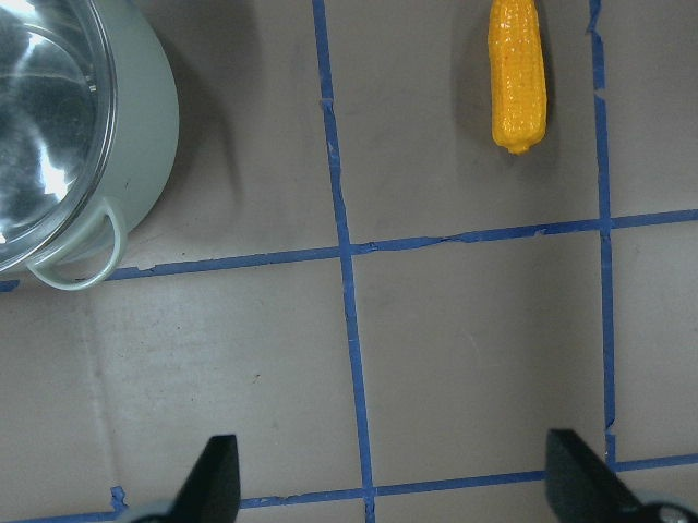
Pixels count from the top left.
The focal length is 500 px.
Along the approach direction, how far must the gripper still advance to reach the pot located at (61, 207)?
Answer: The pot located at (61, 207): 17.3cm.
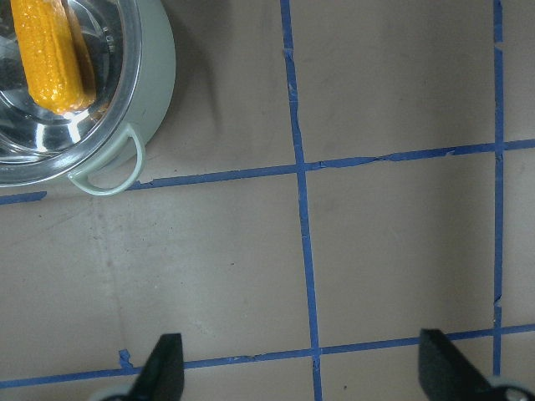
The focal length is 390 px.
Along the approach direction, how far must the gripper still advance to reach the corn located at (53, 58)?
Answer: The corn located at (53, 58): 20.0cm.
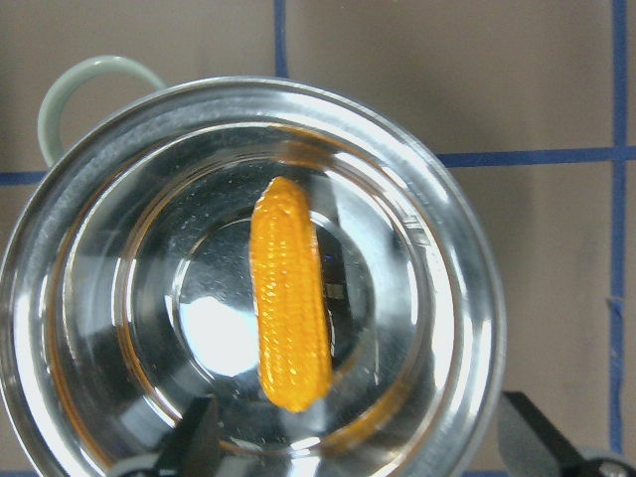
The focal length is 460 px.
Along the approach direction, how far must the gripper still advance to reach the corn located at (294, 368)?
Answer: The corn located at (294, 368): 9.1cm.
